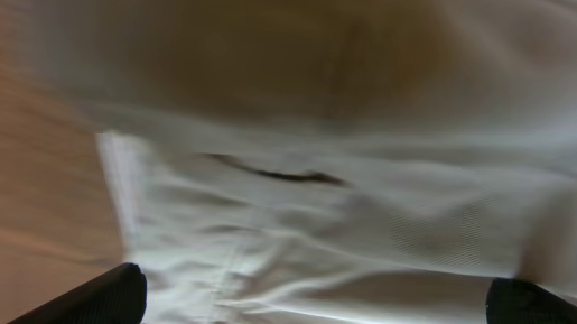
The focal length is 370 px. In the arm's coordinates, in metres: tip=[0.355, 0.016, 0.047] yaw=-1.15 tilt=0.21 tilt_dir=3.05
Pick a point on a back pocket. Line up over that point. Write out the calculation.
Back pocket: at (285, 174)
Going straight down, the gripper lands at: (331, 167)
Error right in the image ≈ -0.017 m
Error up in the image ≈ -0.007 m
Image right, in the arm's axes = (cos(yaw), sin(yaw)) = (cos(-1.15), sin(-1.15)) = (0.408, -0.913)
Image up, in the arm's axes = (-sin(yaw), cos(yaw)) = (0.913, 0.408)
Move = error right · image right + error up · image up = -0.017 · (0.408, -0.913) + (-0.007) · (0.913, 0.408) = (-0.013, 0.013) m
Goal = tip + move = (0.355, 0.016) + (-0.013, 0.013) = (0.342, 0.029) m
Distance to move = √((-0.013)² + 0.013²) = 0.018 m
Lined up before the move (within 0.02 m)? 0.018 < 0.02, so yes
